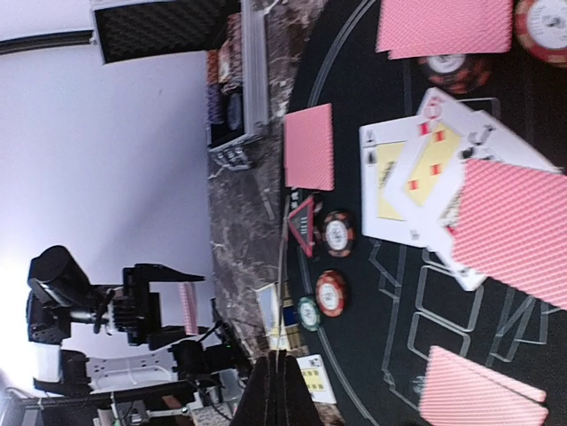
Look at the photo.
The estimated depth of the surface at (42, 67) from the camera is 53 centimetres.
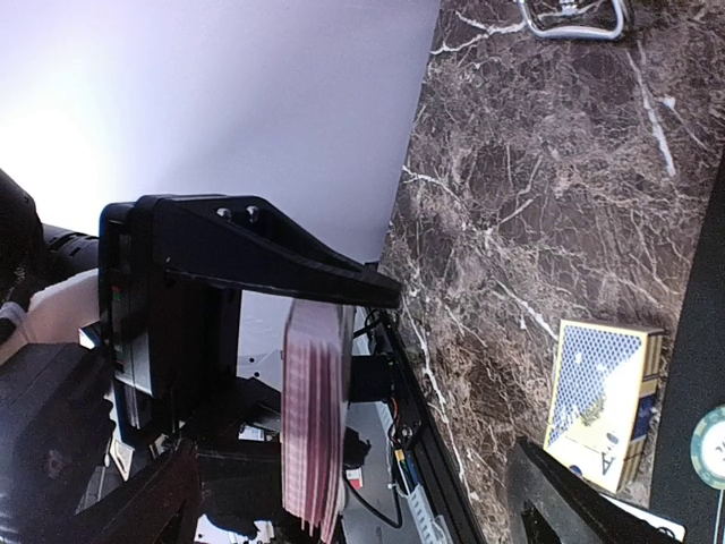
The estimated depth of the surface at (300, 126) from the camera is 50 centimetres.
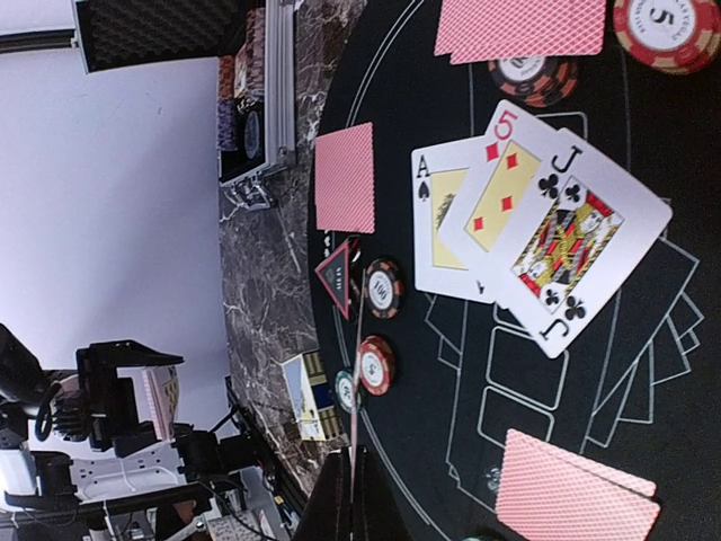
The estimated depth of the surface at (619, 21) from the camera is 10 centimetres.
